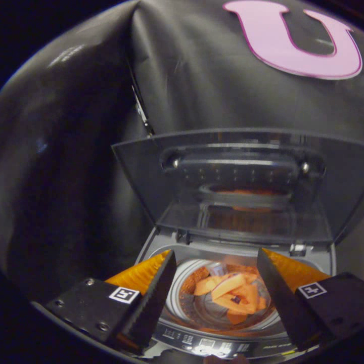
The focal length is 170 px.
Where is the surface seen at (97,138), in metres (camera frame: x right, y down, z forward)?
(-0.182, -0.104, 0.307)

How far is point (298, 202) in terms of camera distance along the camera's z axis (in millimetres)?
153

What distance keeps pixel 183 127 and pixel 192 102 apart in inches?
3.03

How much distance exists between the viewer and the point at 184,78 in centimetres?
30.7

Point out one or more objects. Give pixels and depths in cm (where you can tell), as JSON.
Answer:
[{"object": "lid", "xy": [243, 186]}, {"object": "clothes", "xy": [231, 296]}, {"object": "handle bar", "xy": [239, 164]}, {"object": "drum", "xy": [194, 308]}, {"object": "black cloth wall", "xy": [203, 86], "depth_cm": 31.8}, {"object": "small top-loading washing machine", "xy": [239, 250], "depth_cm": 23.4}]

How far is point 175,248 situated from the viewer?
0.941 ft

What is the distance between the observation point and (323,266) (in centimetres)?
14.7

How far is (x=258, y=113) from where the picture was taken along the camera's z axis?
31.0 centimetres

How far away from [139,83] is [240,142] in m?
0.330

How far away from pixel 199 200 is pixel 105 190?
9.79 inches

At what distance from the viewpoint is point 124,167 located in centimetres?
23.2

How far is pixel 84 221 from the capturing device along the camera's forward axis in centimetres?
31.8

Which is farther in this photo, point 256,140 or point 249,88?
point 249,88

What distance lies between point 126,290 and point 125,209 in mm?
358

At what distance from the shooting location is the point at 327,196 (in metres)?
0.127

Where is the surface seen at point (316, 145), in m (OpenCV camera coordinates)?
(0.109, -0.037, 0.102)

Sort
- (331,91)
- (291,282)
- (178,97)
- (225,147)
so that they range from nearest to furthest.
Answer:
(291,282) → (225,147) → (331,91) → (178,97)

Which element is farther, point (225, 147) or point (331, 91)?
point (331, 91)
